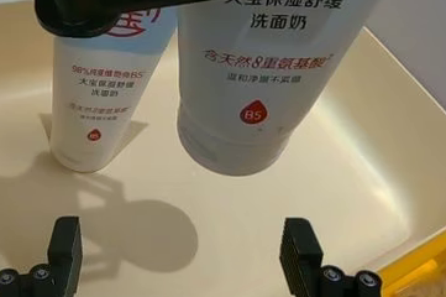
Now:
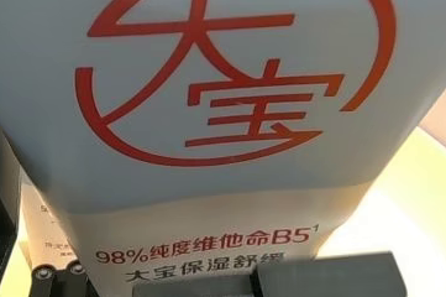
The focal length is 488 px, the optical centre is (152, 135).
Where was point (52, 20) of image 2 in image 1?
out of view
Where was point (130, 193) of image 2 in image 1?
out of view
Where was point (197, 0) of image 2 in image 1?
out of view
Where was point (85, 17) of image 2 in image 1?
out of view
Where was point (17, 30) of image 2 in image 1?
out of view
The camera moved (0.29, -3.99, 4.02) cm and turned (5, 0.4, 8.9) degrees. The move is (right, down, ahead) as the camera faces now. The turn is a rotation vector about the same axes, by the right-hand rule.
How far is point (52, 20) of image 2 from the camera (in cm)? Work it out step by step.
Same point in image 1: out of view, so can't triangulate
Depth: about 7.5 cm
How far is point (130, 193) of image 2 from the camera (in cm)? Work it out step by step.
Same point in image 1: out of view, so can't triangulate
Depth: about 11.0 cm
